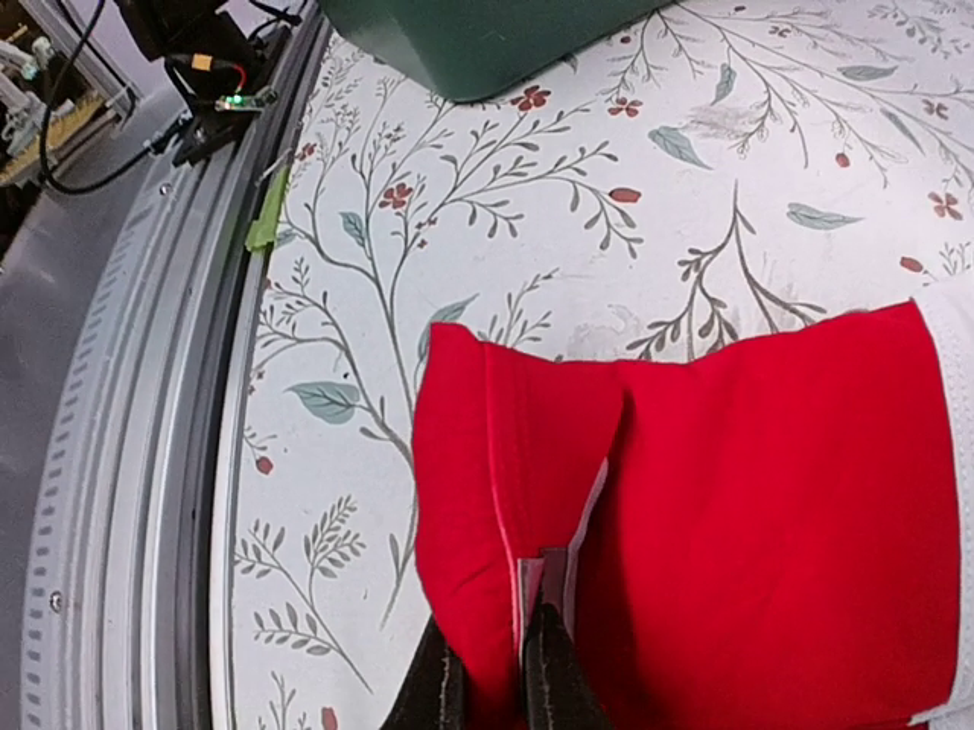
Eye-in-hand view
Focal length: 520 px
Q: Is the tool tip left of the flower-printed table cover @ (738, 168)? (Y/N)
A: Y
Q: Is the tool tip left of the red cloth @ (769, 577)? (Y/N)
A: Y
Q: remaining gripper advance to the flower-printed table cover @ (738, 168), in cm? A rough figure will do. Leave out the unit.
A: 11
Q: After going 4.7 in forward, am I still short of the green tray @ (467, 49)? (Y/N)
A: Y
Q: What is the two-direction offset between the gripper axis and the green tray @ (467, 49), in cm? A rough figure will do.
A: left 1, then up 13
